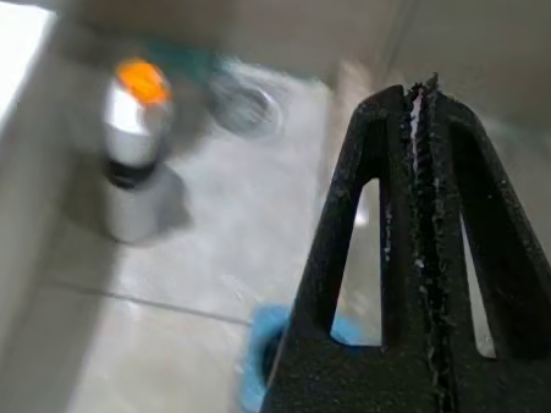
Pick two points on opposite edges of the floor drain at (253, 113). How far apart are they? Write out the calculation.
True size: about 9.5 cm
Edges: (212, 94), (277, 124)
Apparent size = sqrt((277 - 212)^2 + (124 - 94)^2) = 72 px
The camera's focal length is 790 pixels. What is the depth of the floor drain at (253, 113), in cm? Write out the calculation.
Distance = focal length * true size / apparent size = 790 * 9.5 / 72 = 104.2 cm
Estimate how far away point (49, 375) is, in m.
0.806
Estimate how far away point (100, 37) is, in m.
1.048
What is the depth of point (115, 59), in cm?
103.0
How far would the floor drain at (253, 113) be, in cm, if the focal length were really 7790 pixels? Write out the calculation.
Distance = focal length * true size / apparent size = 7790 * 9.5 / 72 = 1027.8 cm
